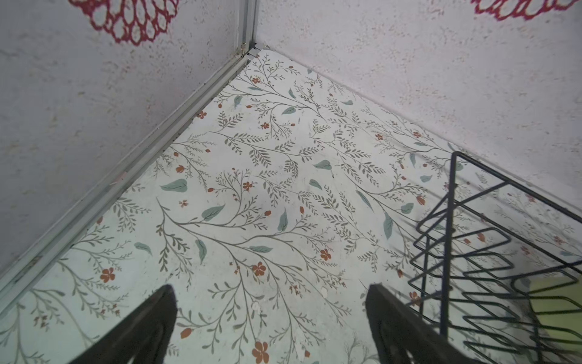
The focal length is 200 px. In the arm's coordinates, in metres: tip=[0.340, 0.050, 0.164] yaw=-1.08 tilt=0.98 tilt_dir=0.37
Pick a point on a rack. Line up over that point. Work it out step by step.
Rack: pixel (494, 276)
Going straight down, the gripper lands at: (246, 300)
Error right in the picture ≈ 0.335 m
Error up in the picture ≈ 0.025 m
Picture right, in the arm's axes = (cos(yaw), sin(yaw)) = (cos(-1.08), sin(-1.08)) = (0.471, -0.882)
Picture up, in the arm's axes = (-sin(yaw), cos(yaw)) = (0.882, 0.471)
Move = error right · picture right + error up · picture up = 0.335 · (0.471, -0.882) + 0.025 · (0.882, 0.471) = (0.180, -0.284) m
New position = tip + move = (0.340, 0.050) + (0.180, -0.284) = (0.520, -0.234) m
Distance to move = √(0.180² + (-0.284)²) = 0.336 m
Lined up before the move (within 0.02 m)? 0.336 ≥ 0.02, so no
